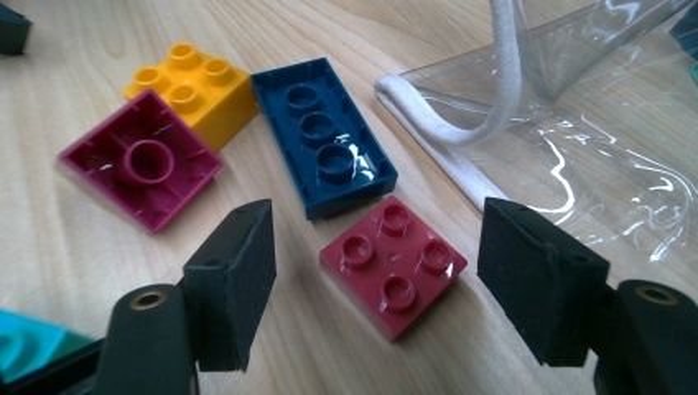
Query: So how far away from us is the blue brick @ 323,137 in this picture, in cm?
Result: 12.2 cm.
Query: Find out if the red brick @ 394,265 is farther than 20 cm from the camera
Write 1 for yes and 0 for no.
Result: 0
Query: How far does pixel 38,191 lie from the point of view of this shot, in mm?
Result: 121 mm.
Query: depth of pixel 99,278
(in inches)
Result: 4.2 in.
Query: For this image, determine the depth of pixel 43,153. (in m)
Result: 0.130 m.
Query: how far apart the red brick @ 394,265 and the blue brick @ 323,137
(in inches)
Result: 2.0 in.
